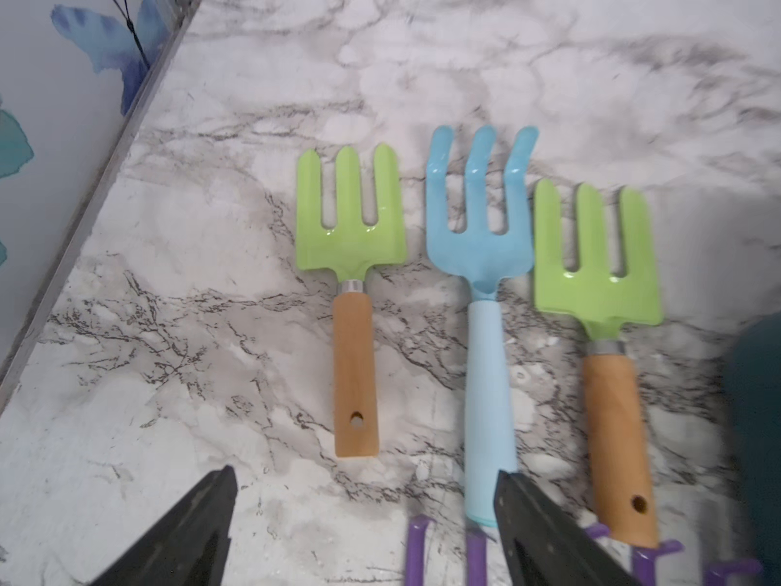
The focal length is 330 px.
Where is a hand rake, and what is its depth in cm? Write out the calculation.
Pixel: (354, 304)
Edges: (342, 148), (367, 456)
Span in pixels = √((367 - 342)² + (456 - 148)²) = 309 px
Physical span ≈ 18.3 cm
Distance = focal length · physical span / span in pixels = 330 · 18.3 / 309 = 19.5 cm
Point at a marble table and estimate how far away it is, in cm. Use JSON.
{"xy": [173, 355], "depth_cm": 19.7}
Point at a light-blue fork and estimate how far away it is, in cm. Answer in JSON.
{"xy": [480, 242], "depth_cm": 20.0}
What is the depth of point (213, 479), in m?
0.087
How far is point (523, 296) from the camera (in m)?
0.198
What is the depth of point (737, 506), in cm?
16.2
